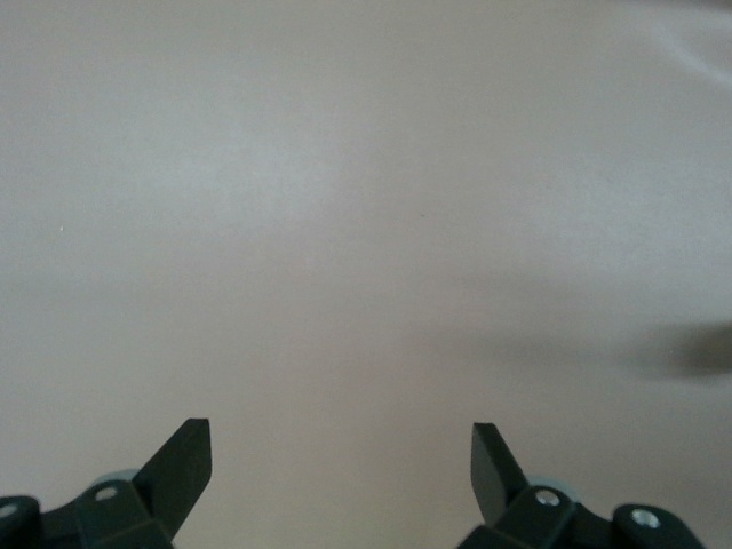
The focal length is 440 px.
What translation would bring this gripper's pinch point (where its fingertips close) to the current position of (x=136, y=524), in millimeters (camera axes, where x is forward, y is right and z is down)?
(-75, -37, -12)

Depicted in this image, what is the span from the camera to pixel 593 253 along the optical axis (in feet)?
1.98

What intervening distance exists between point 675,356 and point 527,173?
33.4cm

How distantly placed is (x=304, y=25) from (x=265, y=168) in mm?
191

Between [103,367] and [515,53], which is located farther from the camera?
[103,367]

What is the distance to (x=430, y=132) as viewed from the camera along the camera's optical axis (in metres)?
0.59

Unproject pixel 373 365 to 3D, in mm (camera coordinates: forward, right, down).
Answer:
(634, 5, 123)

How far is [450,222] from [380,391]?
0.26m

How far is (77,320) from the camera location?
0.64m

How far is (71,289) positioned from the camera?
2.070 feet

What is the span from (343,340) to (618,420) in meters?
0.41

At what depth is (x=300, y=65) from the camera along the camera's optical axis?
1.902 feet

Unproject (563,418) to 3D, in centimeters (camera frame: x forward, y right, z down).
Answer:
(63.6, 28.0, 20.0)

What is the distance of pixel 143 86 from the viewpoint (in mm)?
589

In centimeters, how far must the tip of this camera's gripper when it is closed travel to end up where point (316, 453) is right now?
53.3

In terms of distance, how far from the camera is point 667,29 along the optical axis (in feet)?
1.84

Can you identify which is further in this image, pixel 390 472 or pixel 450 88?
pixel 390 472

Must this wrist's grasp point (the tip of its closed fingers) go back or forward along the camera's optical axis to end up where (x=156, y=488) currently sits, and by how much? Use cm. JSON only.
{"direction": "back", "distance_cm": 5.0}

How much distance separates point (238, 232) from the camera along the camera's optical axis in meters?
0.61

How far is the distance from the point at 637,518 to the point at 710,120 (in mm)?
668

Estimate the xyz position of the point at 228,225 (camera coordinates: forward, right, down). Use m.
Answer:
(0.612, -0.195, -0.074)

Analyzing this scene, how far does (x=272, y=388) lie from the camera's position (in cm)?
64.3

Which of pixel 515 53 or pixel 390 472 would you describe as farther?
pixel 390 472

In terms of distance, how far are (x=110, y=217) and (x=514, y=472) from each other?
653 millimetres

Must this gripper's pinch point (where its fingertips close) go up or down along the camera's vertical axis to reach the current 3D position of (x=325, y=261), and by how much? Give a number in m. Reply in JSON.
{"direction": "up", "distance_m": 0.087}
